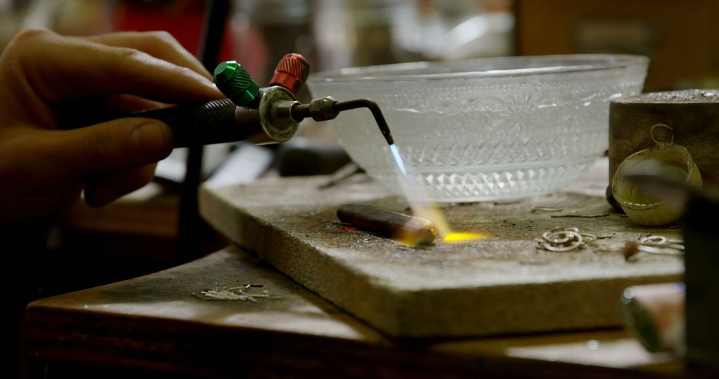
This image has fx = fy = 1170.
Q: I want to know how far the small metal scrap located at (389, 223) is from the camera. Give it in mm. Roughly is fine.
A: 631
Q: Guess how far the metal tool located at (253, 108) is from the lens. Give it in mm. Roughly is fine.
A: 655
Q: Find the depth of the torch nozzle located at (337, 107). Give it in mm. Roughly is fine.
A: 627
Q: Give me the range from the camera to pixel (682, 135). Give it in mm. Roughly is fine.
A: 649
